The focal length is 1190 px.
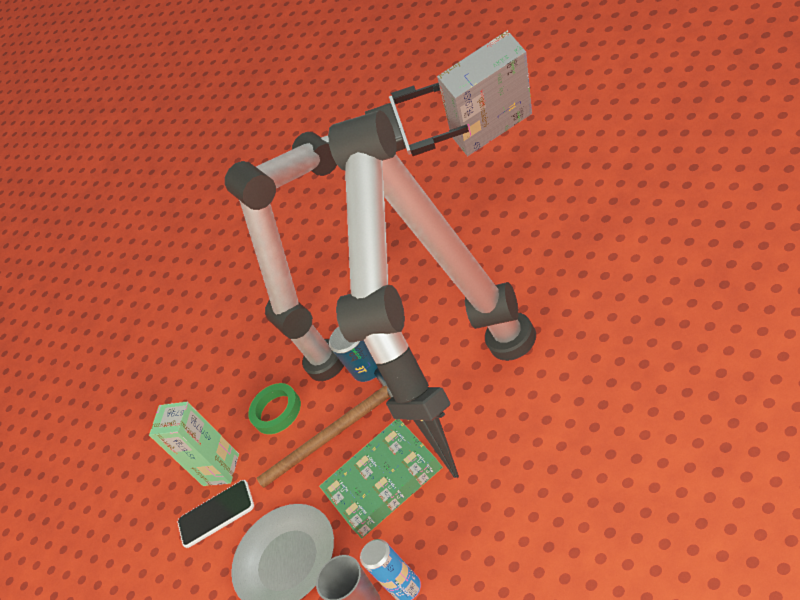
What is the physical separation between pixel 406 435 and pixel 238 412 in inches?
17.57

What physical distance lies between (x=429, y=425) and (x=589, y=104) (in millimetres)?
1074

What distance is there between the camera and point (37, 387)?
281.4cm

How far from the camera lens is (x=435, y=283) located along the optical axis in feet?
8.062

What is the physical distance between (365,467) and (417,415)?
1.446ft

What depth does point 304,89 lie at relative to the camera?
3.115 meters

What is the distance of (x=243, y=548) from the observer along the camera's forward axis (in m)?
2.212

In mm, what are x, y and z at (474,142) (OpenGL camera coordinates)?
(150, 318, -2396)

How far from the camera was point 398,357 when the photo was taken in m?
1.755

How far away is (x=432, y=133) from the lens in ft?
9.088

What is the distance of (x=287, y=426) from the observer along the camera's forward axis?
7.813 feet

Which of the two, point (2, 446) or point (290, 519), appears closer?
point (290, 519)

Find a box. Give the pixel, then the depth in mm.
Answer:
[487, 92], 2268 mm

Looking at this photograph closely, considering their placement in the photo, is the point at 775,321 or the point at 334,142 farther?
the point at 775,321

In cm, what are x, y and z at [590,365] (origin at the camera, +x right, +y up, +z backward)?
(34.6, -11.9, -215.5)

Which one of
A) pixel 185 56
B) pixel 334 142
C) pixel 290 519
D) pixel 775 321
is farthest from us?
pixel 185 56

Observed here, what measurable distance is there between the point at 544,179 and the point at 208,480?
3.060ft

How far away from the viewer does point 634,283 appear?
223.0 cm
